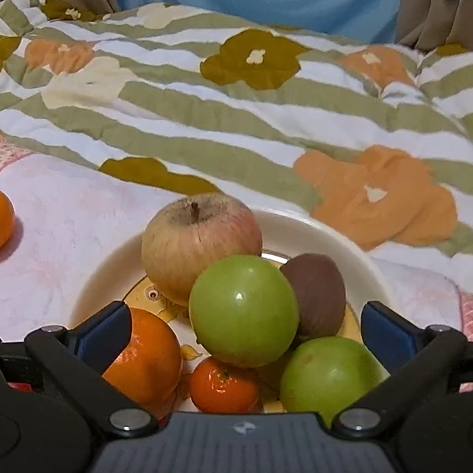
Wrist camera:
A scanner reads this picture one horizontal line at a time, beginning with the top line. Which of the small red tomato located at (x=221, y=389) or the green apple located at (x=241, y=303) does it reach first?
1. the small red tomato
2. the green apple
2. the green apple
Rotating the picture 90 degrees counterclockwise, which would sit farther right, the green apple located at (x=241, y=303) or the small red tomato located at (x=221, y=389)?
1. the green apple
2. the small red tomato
2. the small red tomato
